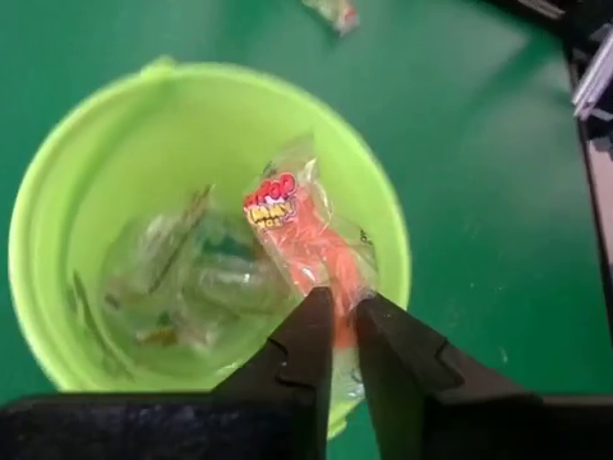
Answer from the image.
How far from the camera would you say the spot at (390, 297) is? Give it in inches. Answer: 6.7
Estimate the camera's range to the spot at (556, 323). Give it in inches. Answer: 14.8
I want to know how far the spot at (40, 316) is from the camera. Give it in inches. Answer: 5.0
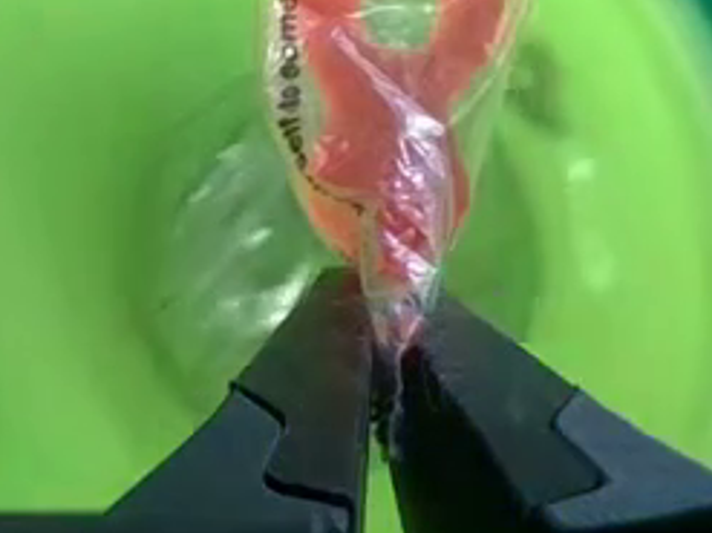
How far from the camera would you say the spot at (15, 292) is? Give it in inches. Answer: 8.0
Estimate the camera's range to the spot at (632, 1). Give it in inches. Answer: 5.1
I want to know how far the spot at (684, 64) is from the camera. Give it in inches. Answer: 4.9
